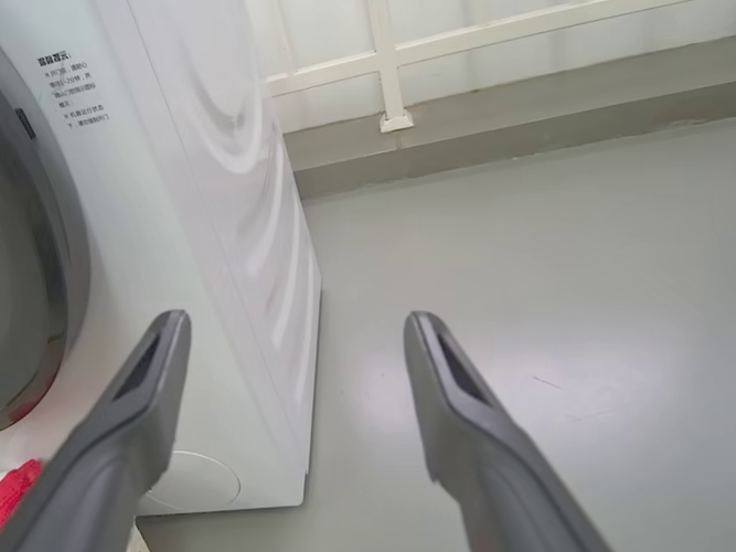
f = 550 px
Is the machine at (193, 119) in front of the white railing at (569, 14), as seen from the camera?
yes
